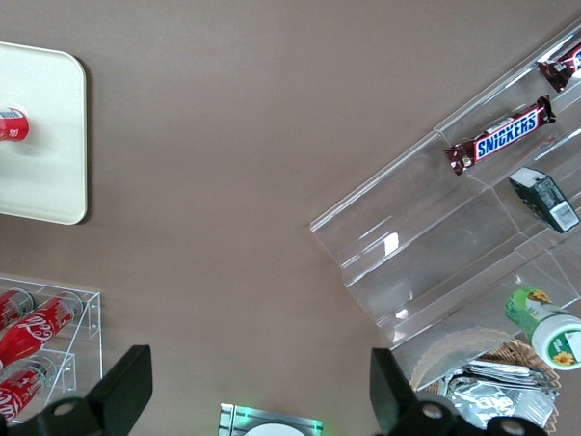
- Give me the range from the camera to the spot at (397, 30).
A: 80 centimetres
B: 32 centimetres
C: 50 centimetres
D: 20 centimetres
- C: 50 centimetres
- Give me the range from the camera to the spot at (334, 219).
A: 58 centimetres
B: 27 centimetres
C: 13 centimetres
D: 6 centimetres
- A: 58 centimetres
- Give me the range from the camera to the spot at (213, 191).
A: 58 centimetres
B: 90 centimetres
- A: 58 centimetres
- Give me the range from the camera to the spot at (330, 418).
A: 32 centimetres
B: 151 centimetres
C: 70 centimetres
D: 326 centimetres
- C: 70 centimetres
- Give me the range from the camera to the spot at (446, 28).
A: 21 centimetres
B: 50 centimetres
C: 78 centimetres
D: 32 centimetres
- B: 50 centimetres
